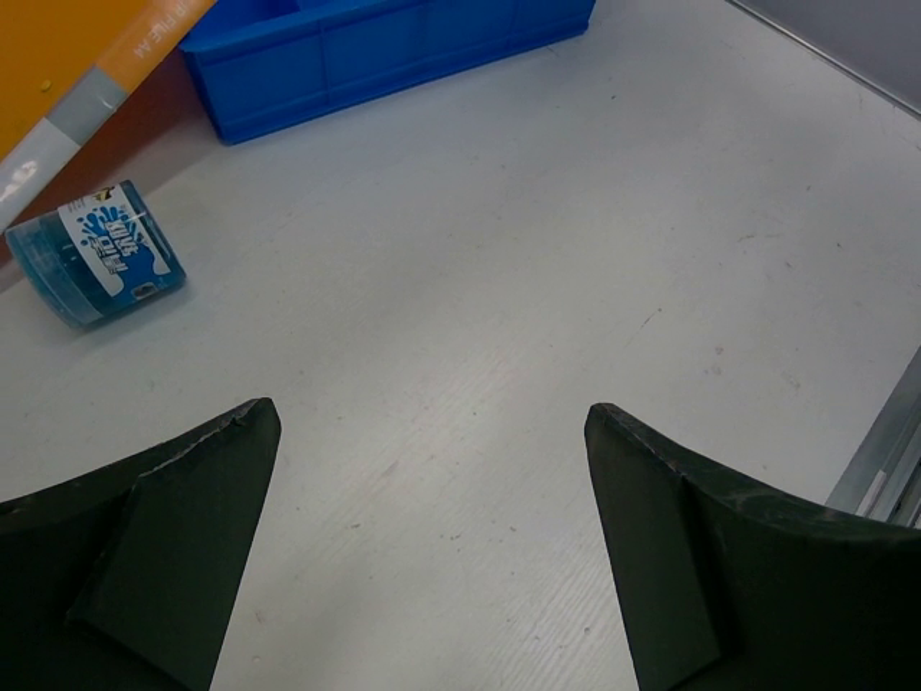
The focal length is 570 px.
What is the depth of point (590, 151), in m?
0.45
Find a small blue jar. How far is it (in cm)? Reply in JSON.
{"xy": [97, 255], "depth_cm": 30.6}
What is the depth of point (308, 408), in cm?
34.2
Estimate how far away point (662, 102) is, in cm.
47.7
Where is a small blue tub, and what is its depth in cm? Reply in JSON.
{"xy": [274, 64], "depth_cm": 37.7}
